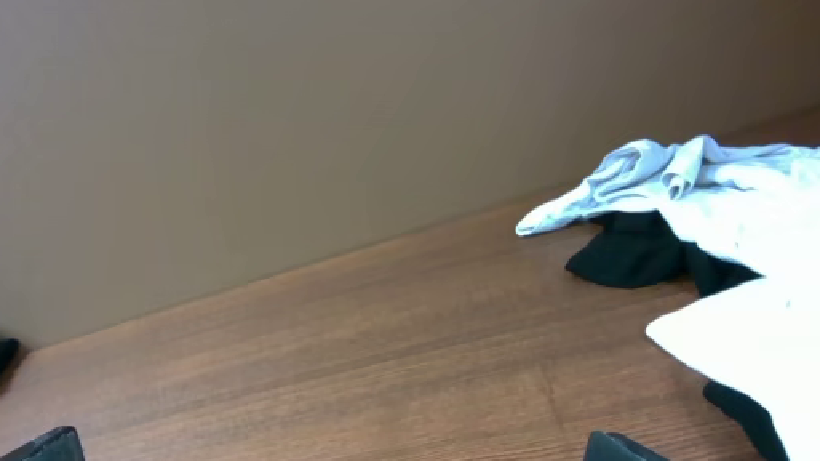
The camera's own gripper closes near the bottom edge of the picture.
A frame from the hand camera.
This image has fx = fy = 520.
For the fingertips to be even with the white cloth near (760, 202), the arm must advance 0.29 m.
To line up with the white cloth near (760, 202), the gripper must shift right.
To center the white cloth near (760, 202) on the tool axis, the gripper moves 0.30 m to the right and 0.04 m down.
